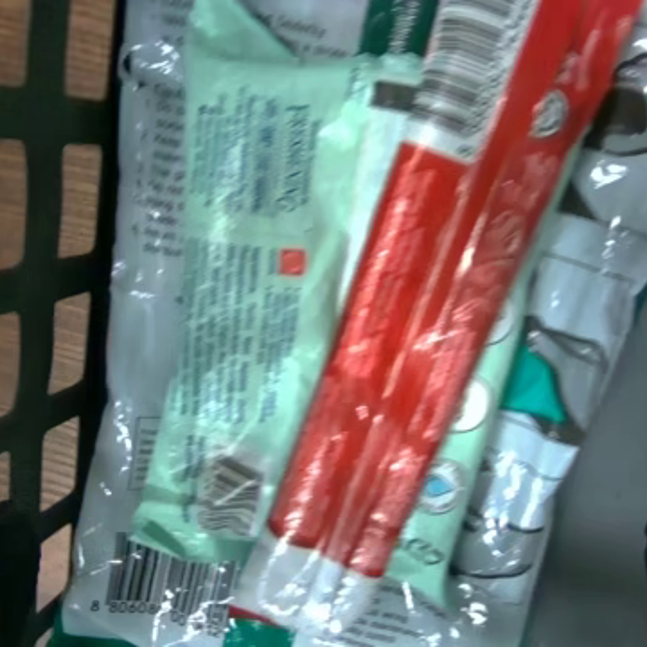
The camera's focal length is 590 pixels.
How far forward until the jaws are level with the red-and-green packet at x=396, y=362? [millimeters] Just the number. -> 29
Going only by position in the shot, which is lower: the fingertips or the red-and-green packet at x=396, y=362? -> the fingertips
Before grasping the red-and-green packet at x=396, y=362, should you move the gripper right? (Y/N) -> Y
